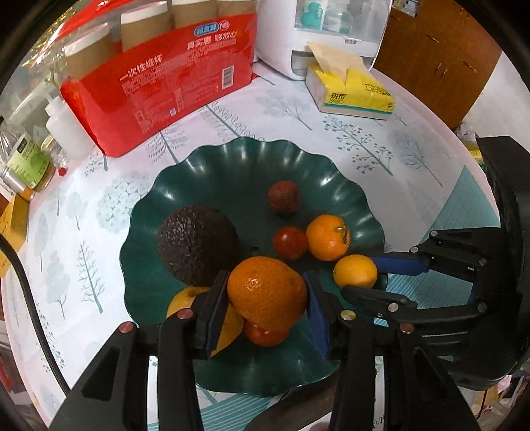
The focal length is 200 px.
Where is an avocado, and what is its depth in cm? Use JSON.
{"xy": [197, 238], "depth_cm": 12.8}
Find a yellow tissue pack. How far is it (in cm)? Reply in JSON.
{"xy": [341, 86], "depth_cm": 23.3}
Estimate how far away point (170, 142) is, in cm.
24.2
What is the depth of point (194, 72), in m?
0.204
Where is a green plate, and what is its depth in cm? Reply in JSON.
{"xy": [231, 177], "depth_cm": 20.7}
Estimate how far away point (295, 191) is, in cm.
17.9
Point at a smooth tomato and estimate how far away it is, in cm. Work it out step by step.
Pixel: (290, 241)
Opposite edges: (278, 230), (302, 255)
Size in the image = sqrt((302 - 278)^2 + (255 - 230)^2) = 35 px
Actual size ≈ 2.9 cm
Distance = focal length * actual size / size in the image = 200 * 2.9 / 35 = 16.6 cm
